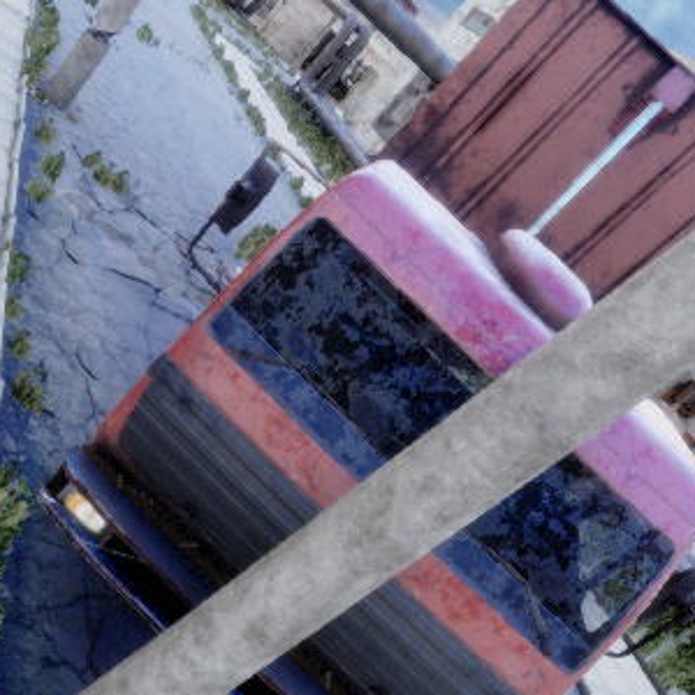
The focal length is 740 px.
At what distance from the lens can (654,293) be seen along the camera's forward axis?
2.83m

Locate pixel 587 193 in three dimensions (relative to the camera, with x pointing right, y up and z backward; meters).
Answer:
(2.21, 1.47, -7.19)

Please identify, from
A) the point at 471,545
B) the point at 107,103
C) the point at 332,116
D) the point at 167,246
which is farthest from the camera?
the point at 332,116

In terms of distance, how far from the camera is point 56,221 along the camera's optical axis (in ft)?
30.8

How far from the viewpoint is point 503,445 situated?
120 inches

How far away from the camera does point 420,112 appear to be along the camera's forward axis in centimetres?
717

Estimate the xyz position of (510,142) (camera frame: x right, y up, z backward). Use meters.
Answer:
(1.52, 1.97, -7.15)

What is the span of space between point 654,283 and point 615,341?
251mm

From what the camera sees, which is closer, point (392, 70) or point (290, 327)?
point (290, 327)

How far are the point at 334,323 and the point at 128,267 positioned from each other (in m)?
5.42

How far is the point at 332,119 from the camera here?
1316 inches

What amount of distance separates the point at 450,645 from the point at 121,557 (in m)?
1.92

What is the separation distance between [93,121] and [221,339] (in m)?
11.0

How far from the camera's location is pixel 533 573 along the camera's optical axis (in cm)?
555

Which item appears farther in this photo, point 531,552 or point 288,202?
point 288,202

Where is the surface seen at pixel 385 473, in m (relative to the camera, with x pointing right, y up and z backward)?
(0.15, -0.54, -3.33)

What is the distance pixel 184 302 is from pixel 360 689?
6.99 metres

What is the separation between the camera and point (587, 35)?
675 cm

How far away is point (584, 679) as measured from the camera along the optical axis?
11.0m

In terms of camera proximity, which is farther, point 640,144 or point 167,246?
point 167,246

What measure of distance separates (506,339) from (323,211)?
1234 mm

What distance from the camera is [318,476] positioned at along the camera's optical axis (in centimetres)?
411

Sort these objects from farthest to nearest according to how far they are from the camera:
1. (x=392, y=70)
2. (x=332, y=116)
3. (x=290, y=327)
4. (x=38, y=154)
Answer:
(x=392, y=70)
(x=332, y=116)
(x=38, y=154)
(x=290, y=327)
